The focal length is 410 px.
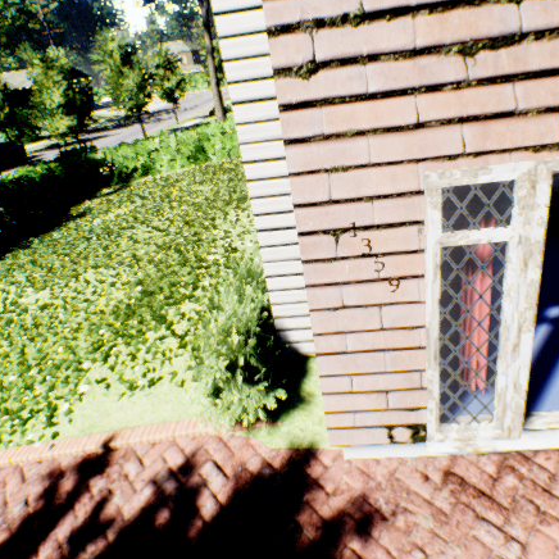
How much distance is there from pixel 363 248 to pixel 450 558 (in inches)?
88.5

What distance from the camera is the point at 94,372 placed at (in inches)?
229

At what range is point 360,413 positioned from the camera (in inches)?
132

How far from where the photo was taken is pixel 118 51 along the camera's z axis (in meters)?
27.0

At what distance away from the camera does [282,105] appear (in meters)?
2.22

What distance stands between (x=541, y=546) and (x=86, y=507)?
3740 millimetres

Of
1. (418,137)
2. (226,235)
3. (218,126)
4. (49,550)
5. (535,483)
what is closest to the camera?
(418,137)

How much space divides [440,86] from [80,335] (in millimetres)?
6529

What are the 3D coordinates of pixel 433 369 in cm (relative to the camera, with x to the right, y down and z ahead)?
(117, 67, 311)

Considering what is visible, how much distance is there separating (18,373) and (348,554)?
542 cm

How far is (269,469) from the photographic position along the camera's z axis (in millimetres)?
3901

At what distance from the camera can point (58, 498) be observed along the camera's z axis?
14.0ft

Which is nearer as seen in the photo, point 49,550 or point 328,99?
point 328,99

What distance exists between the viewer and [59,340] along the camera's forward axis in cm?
695

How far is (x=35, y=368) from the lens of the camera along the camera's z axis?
6.41 m

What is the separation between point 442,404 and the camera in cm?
371

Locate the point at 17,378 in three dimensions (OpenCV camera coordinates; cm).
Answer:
(-369, 136, 623)

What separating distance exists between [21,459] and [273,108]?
178 inches

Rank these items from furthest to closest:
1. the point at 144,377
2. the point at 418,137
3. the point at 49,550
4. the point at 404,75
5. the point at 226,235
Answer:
1. the point at 226,235
2. the point at 144,377
3. the point at 49,550
4. the point at 418,137
5. the point at 404,75

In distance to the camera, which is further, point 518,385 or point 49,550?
point 49,550

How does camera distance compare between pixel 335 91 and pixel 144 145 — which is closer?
pixel 335 91

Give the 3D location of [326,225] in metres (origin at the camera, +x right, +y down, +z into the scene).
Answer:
(0.30, -0.35, 2.56)

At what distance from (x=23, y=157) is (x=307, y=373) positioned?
33650 millimetres
